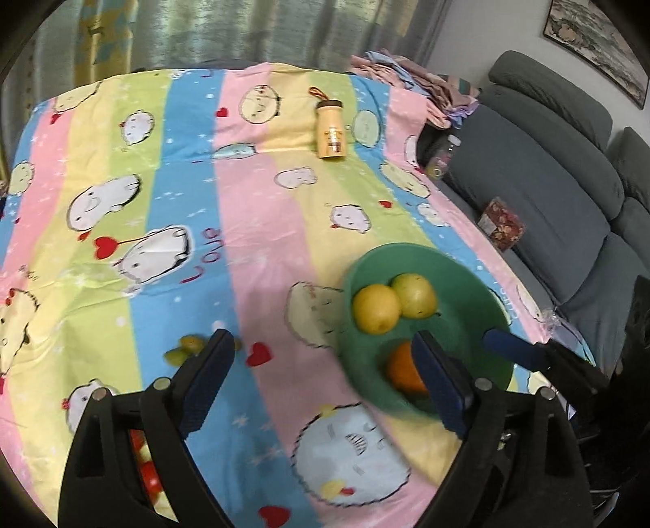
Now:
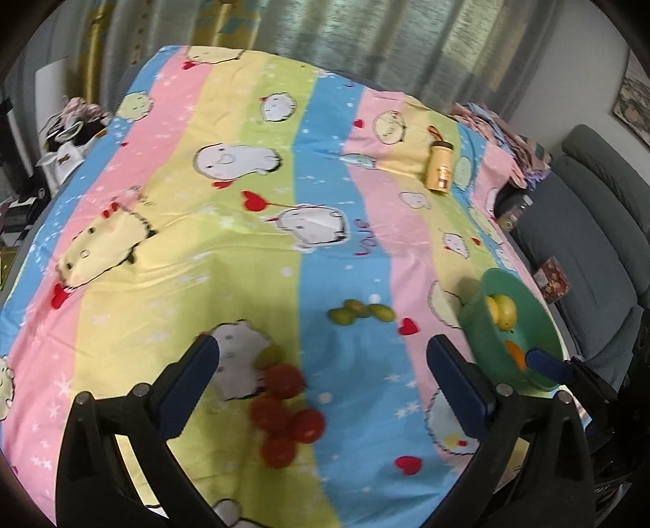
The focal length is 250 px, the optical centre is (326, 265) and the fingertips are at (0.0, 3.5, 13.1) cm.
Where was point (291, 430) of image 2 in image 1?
[142, 481]
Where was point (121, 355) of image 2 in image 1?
[40, 424]
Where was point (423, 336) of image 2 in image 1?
[278, 363]
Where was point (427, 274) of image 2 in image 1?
[284, 278]
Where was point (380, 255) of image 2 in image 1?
[215, 273]
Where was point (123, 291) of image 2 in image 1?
[27, 369]
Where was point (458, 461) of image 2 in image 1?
[337, 515]
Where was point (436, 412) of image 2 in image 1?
[304, 456]
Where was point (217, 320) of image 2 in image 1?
[74, 385]
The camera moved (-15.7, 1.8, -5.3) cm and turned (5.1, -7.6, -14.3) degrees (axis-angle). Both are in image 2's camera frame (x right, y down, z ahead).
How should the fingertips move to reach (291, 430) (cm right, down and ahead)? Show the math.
In image 1: (142, 481)
Lens distortion: too large to triangulate
Depth ≈ 16.3 cm
Right of the camera ≈ -2.7 cm
Down from the camera ≈ 12.9 cm
Offset = (right, down, depth) - fingertips = (-2.7, 12.9, 16.3) - (0.0, 3.5, 13.1) = (-2.7, 9.4, 3.2) cm
Is that point where the fingertips would close? no
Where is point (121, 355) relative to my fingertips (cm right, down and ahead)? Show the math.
In image 1: (40, 424)
Lens distortion: too large to triangulate
Depth ≈ 16.1 cm
Right of the camera ≈ -19.0 cm
Down from the camera ≈ 8.4 cm
Offset = (right, down, depth) - fingertips = (-19.0, 8.4, 16.1) - (0.0, 3.5, 13.1) = (-19.0, 4.9, 3.0) cm
Is that point where the fingertips would close? no
